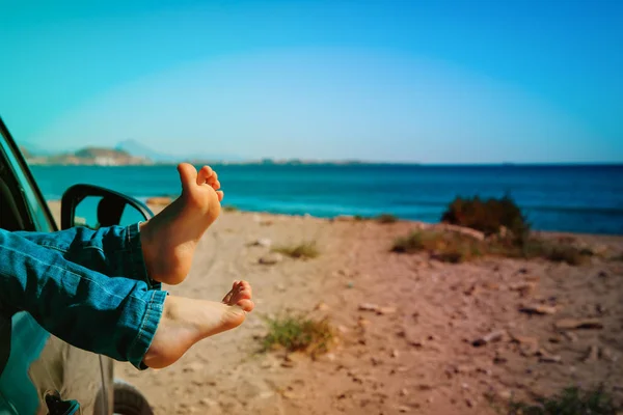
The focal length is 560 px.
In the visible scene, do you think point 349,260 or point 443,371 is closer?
point 443,371

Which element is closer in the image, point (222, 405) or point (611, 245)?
point (222, 405)

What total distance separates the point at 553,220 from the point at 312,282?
20879mm

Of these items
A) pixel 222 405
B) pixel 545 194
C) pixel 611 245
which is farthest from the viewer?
pixel 545 194

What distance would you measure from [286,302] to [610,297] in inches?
150

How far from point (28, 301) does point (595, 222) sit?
26.0 meters

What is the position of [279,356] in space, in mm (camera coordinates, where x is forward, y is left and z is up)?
(4656, 264, -1244)

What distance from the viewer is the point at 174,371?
14.3ft

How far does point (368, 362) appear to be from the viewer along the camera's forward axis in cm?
461

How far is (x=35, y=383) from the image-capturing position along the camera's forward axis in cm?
123

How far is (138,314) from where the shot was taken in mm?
1246

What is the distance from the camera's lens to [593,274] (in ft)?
25.9

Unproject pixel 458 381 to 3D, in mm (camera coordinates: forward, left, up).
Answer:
(4191, -1104, -1307)

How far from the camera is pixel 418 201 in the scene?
3772 centimetres

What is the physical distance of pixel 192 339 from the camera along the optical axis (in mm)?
1373

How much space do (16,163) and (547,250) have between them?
28.9 feet

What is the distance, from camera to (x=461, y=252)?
865 centimetres

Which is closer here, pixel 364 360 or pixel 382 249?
pixel 364 360

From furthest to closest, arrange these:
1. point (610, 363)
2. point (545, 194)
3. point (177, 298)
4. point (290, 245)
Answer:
point (545, 194), point (290, 245), point (610, 363), point (177, 298)

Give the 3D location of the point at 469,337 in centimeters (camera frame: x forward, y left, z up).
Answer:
(520, -148, -121)

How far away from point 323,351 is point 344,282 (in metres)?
2.63

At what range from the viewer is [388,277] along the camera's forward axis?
7.67 metres

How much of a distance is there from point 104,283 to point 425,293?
19.4 ft
